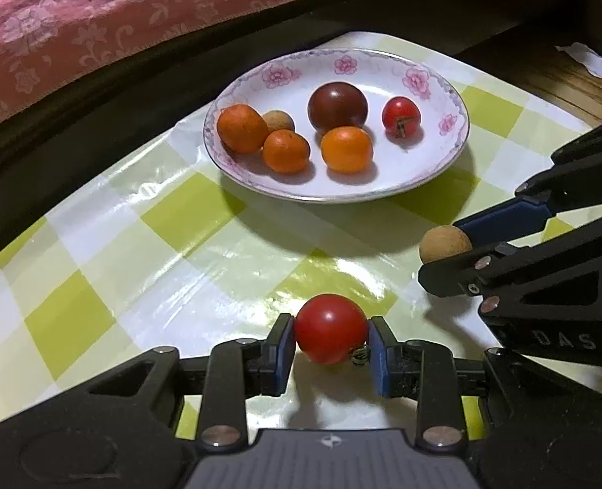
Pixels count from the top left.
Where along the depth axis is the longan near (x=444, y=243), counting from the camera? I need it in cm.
16.2
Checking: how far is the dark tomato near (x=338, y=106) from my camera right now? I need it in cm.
23.8
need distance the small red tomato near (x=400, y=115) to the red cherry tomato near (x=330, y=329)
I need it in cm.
16.8
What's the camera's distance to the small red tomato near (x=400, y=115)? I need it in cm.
24.1
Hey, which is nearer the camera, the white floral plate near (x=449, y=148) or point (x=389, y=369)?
point (x=389, y=369)
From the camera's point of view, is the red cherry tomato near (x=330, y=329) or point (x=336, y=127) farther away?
point (x=336, y=127)
